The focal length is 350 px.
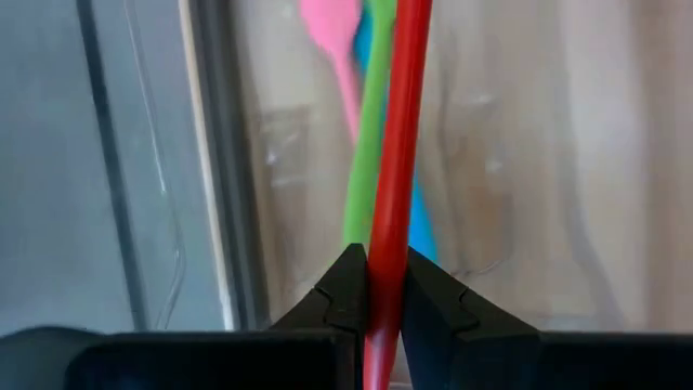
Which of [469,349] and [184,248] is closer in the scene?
[469,349]

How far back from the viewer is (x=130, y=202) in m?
0.28

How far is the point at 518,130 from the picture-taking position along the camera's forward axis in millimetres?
198

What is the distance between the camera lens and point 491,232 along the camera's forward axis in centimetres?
20.9

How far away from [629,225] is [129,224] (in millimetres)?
347

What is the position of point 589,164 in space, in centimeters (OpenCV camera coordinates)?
(13.1, -1.9, 19.0)

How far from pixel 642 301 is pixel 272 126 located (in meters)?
0.24

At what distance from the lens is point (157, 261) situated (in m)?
0.28

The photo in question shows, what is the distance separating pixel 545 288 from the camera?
0.669 feet

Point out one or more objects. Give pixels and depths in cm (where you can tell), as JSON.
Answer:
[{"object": "green utensil", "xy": [368, 141]}, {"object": "red handle", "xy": [395, 163], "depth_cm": 8.1}]

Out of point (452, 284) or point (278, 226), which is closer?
point (452, 284)

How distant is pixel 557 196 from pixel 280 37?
195 millimetres

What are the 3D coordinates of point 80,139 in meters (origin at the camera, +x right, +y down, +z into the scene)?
(-0.225, -0.049, 0.290)

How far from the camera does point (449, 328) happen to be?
0.197 ft

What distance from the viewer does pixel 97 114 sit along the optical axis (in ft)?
0.92

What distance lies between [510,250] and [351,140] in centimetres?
11.7

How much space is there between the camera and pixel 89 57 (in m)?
0.28

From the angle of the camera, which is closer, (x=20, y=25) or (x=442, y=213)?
(x=442, y=213)
